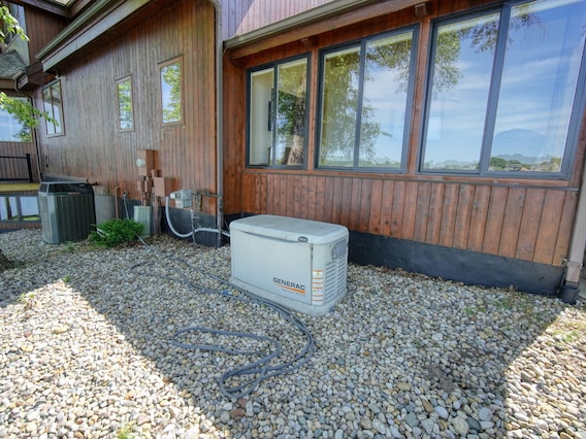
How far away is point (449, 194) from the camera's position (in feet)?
10.2

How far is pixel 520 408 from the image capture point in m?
1.61

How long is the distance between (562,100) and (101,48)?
825 centimetres

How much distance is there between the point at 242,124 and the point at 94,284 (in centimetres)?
314

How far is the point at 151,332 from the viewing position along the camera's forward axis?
2.36 meters

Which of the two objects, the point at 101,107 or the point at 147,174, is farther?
the point at 101,107

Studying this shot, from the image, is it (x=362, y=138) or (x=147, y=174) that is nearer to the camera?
(x=362, y=138)

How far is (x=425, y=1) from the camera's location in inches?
111

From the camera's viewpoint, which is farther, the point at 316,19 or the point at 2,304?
the point at 316,19

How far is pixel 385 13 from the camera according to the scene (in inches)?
118

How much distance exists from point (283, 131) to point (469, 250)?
303 centimetres

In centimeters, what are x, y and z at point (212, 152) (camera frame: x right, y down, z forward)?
(-126, -105, 445)

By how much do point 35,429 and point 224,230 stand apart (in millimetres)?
3332

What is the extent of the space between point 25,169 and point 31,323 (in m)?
10.4

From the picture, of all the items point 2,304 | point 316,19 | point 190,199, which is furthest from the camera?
point 190,199

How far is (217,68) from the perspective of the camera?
4.24 metres

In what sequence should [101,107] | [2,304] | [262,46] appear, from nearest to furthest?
[2,304], [262,46], [101,107]

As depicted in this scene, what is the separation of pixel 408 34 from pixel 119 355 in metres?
4.13

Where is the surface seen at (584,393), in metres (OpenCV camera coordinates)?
(1.70, 1.02, 1.71)

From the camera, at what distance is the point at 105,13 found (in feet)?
17.2

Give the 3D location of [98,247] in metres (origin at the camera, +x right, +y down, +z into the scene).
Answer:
(-3.28, 0.48, 4.80)

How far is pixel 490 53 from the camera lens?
9.34 ft

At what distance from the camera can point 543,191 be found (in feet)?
8.69
